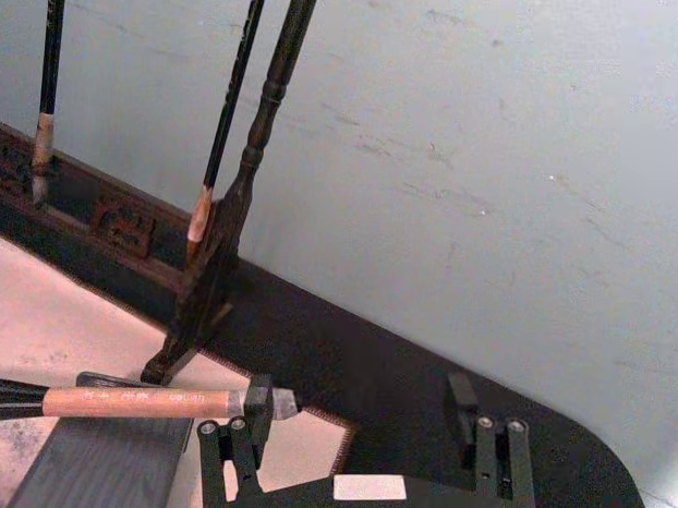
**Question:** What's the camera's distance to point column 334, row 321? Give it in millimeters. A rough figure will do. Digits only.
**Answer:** 431

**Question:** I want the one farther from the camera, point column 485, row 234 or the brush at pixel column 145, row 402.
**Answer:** point column 485, row 234

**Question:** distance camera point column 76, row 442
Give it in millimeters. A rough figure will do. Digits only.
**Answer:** 192

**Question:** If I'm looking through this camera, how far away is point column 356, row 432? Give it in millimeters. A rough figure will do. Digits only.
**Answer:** 318

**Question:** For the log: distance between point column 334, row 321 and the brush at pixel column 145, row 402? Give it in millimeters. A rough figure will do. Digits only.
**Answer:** 248

